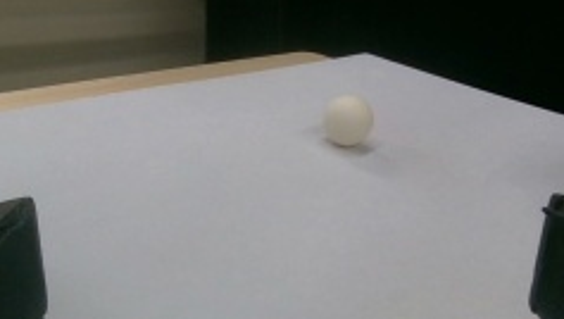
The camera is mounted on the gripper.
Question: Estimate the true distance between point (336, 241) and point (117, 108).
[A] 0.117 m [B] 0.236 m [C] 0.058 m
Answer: B

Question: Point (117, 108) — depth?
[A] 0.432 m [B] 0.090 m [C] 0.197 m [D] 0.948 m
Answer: A

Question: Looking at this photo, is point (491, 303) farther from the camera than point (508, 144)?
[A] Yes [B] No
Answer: B

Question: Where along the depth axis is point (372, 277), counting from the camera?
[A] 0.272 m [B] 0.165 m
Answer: A

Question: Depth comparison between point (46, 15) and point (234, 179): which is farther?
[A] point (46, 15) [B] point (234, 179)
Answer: A

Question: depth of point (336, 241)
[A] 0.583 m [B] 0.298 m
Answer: B

